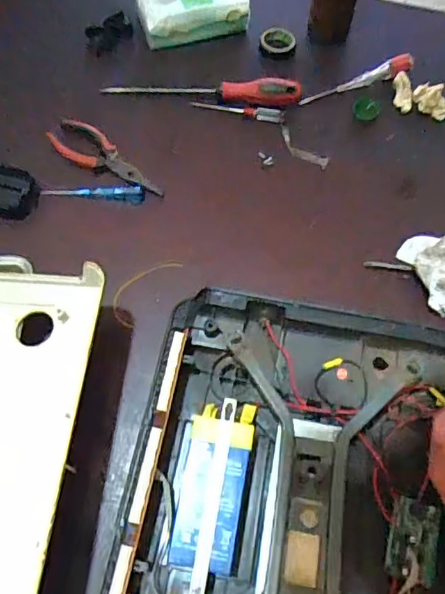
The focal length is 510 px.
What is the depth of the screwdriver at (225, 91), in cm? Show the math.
Opposite edges: (99, 91), (301, 91)
Real span across the line of sight ≈ 25.3 cm
Span in the image = 301 - 99 = 202 px
Depth = focal length * real span / span in the image = 510 * 25.3 / 202 = 63.9 cm
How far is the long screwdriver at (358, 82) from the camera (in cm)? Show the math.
Opposite edges: (302, 106), (412, 57)
Real span across the line of sight ≈ 16.0 cm
Span in the image = sqrt((412 - 302)^2 + (106 - 57)^2) = 120 px
Depth = focal length * real span / span in the image = 510 * 16.0 / 120 = 68.0 cm
